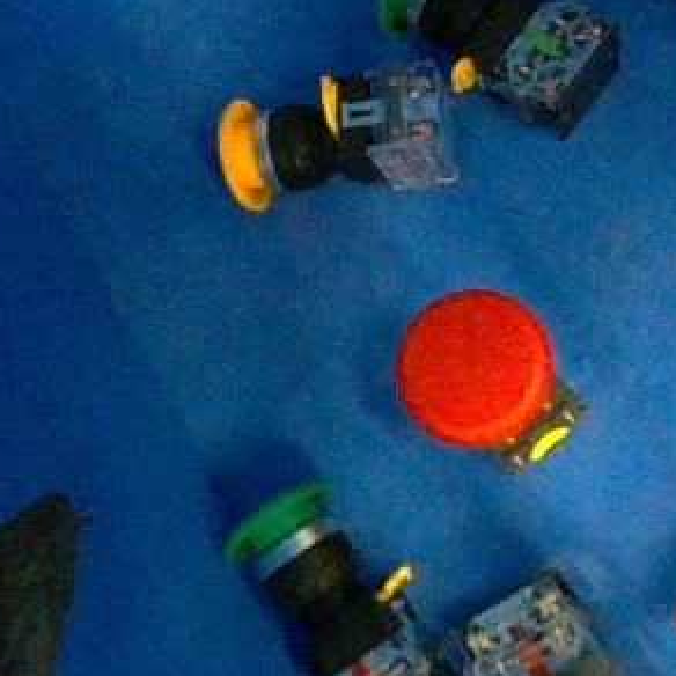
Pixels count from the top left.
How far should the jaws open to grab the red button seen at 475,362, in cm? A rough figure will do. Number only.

4

